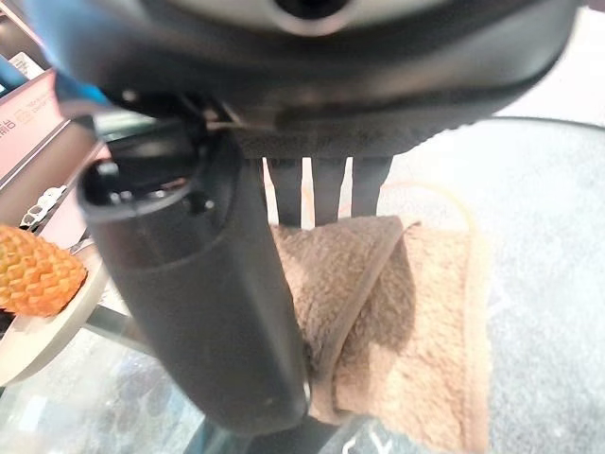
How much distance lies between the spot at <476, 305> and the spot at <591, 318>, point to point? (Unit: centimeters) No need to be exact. ~42 cm
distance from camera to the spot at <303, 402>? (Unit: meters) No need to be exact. ~0.08 m
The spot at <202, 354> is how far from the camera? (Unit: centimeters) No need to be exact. ~6 cm
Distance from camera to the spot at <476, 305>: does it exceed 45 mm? Yes
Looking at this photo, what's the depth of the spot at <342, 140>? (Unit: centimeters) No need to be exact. ~7 cm
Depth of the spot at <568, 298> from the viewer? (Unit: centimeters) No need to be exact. ~38 cm
